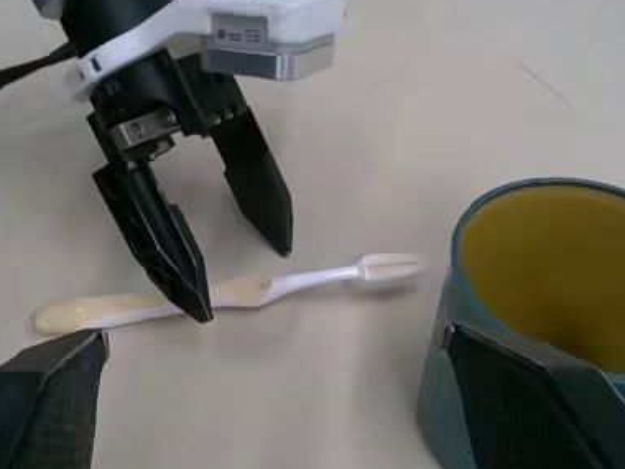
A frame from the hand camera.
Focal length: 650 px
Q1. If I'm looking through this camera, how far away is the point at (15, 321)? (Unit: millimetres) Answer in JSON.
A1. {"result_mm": 284}

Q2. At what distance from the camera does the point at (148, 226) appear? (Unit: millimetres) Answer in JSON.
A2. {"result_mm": 256}

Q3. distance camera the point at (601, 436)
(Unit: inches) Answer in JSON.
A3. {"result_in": 2.6}

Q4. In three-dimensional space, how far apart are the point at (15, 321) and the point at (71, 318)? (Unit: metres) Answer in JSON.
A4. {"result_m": 0.032}

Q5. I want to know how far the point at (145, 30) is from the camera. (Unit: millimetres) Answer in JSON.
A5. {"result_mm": 244}

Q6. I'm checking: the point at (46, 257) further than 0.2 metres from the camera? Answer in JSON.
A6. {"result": true}

